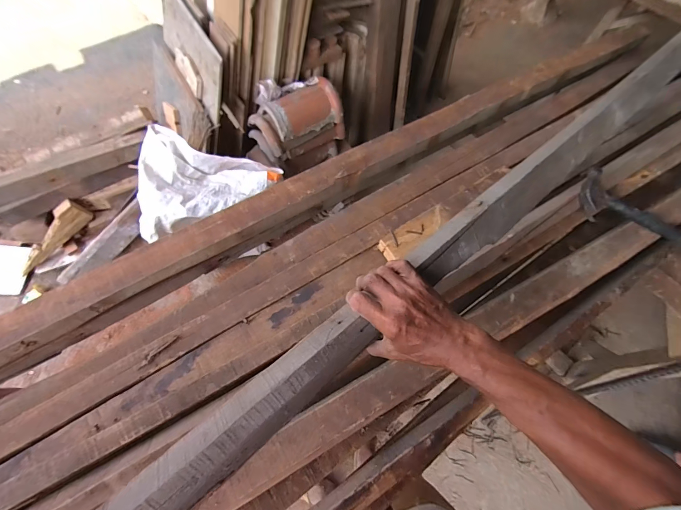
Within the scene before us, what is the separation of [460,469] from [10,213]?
2.159m

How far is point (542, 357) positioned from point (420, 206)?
0.378 m

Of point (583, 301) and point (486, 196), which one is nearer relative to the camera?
point (486, 196)

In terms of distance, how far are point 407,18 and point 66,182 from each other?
1.617 meters

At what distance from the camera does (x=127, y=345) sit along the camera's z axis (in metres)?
0.591

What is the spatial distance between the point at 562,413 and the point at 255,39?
53.69 inches

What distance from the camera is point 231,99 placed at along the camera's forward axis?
1255 mm

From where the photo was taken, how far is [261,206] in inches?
26.95

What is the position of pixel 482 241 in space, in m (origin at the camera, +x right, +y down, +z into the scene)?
(0.209, -0.020, 0.454)

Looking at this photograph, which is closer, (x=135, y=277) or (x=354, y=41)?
(x=135, y=277)

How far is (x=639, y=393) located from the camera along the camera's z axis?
1.348 metres

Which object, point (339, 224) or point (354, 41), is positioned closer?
point (339, 224)

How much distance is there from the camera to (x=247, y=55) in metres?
1.154

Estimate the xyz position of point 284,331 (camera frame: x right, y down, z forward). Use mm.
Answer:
(-94, 129, 519)

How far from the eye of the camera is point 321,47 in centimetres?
126.7

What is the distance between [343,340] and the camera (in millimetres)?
351

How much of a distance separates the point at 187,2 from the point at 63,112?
1.237 m

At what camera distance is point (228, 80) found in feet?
3.900

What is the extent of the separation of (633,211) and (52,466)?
1090mm

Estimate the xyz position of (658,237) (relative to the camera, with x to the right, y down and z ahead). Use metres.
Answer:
(0.702, -0.038, 0.681)

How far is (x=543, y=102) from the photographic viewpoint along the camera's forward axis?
40.04 inches

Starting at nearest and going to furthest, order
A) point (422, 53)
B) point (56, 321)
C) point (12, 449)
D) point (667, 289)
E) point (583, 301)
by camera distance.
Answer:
1. point (12, 449)
2. point (56, 321)
3. point (583, 301)
4. point (667, 289)
5. point (422, 53)

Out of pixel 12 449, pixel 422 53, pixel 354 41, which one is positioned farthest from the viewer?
pixel 422 53
